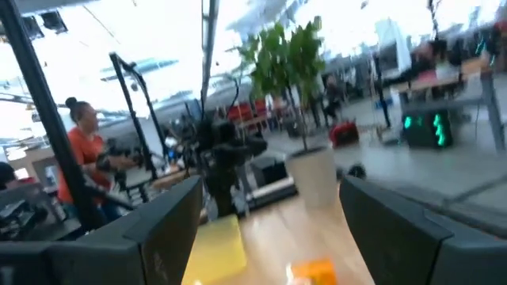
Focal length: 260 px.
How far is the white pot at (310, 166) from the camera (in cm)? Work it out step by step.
Real span ≈ 15.5 cm
Opposite edges: (308, 149), (316, 206)
Apparent span = sqrt((316 - 308)^2 + (206 - 149)^2) = 58 px
Distance from the camera = focal length * real span / apparent span = 260 * 15.5 / 58 = 69.5 cm
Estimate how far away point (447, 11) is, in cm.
339.3
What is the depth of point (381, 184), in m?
2.897
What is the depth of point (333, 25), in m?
4.647
